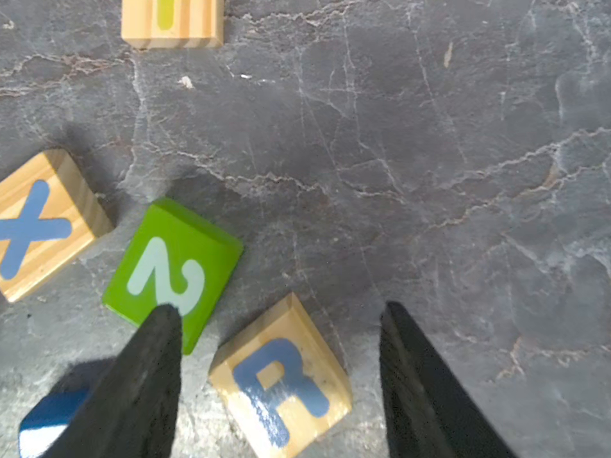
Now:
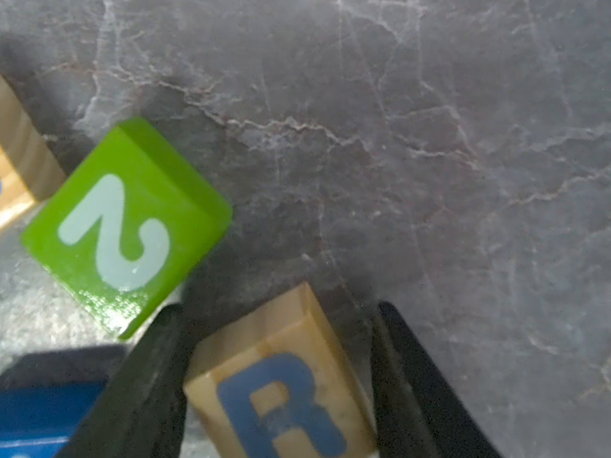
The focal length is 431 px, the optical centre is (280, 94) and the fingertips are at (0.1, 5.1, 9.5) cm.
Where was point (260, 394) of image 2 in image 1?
[264, 373]
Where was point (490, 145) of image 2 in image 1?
[412, 186]
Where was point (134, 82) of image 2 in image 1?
[160, 153]
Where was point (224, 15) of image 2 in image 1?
[222, 103]
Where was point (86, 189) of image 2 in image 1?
[140, 251]
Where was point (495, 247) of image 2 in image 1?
[422, 261]
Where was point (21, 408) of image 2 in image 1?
[76, 403]
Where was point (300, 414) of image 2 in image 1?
[293, 384]
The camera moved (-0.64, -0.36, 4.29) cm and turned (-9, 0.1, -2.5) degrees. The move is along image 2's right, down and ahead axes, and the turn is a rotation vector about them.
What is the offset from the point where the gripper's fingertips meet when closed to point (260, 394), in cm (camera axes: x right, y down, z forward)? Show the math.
Match in image 1: (264, 373)
Lens distortion: small
With the camera's turn undone = (264, 373) rotated by (9, -0.1, 2.5) degrees = (255, 284)
Disparity in y = 284 - 394 = -110 px
Pixels from centre = 284 - 94 = 190 px
Depth = (focal length · move down - pixels from centre · move ahead) / disparity = (431 · (-0.36) - 190 · 4.29) / (-110) = (-155.16 - 815.1) / (-110) = -970.26 / (-110) = 8.8 cm
Right of the camera ≈ -0.4 cm
Down from the camera ≈ 5.7 cm
From the fingertips = (right, down, depth) - fingertips = (-0.4, 5.7, 8.8) - (0.1, 5.1, 9.5) = (-0.5, 0.6, -0.7) cm
Is that point where the fingertips would close? yes
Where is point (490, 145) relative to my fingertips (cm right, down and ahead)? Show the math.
Match in image 1: (412, 186)
Lens distortion: small
With the camera's turn undone = (412, 186) rotated by (9, -0.1, 2.5) degrees = (406, 122)
Disparity in x = 406 - 490 = -84 px
Pixels from centre = 406 - 280 = 126 px
Depth = (focal length · move right - pixels from centre · move ahead) / disparity = (431 · (-0.64) - 126 · 4.29) / (-84) = (-275.84 - 540.54) / (-84) = -816.38 / (-84) = 9.7 cm
Right of the camera = (x - centre x) · depth / focal length = (490 - 280) · 9.7 / 431 = 4.7 cm
Down from the camera = (y - centre y) · depth / focal length = (145 - 94) · 9.7 / 431 = 1.1 cm
From the fingertips = (right, down, depth) - fingertips = (4.7, 1.1, 9.7) - (0.1, 5.1, 9.5) = (4.6, -4.0, 0.2) cm
Is that point where the fingertips would close? no
